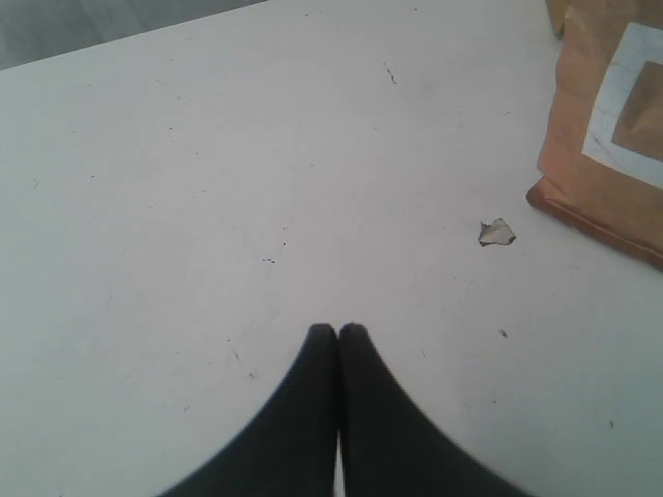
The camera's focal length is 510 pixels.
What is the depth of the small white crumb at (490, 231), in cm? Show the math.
Actual span: about 1.9 cm
Edge pixels: (479, 232), (512, 231)
Span in pixels = sqrt((512 - 479)^2 + (232 - 231)^2) = 33 px
Depth = focal length * actual span / span in pixels = 510 * 1.9 / 33 = 29.4 cm
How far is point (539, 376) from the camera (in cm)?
24.5
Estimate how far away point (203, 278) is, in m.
0.334
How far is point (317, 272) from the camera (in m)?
0.318
